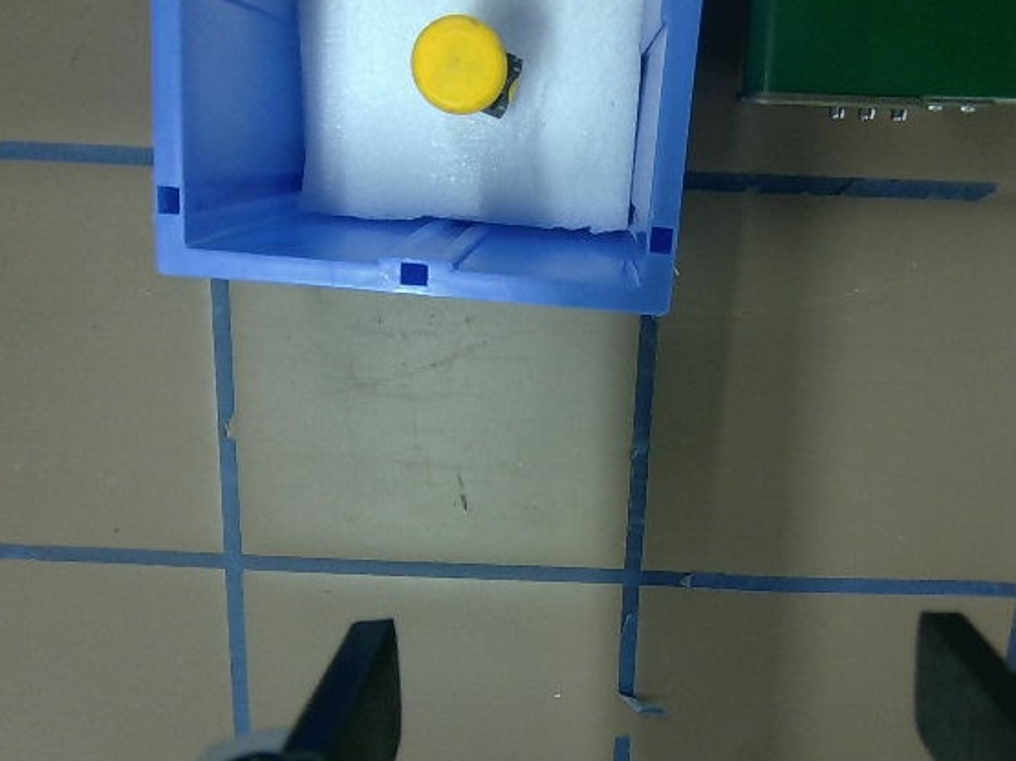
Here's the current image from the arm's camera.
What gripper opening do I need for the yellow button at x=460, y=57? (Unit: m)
0.037 meters.
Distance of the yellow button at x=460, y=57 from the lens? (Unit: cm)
33.8 centimeters.
